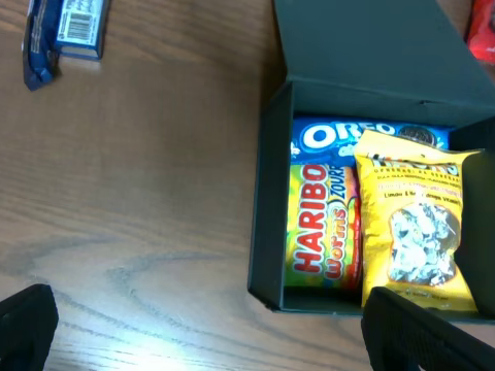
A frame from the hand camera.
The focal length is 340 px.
Would it be a mistake to describe the blue Oreo packet at column 324, row 135 as being to the right of the yellow candy packet at column 408, row 171 in this photo?

yes

In a photo editor, should I drag the blue Oreo packet at column 324, row 135 right or left to bring it horizontally closer to the yellow candy packet at column 408, row 171?

right

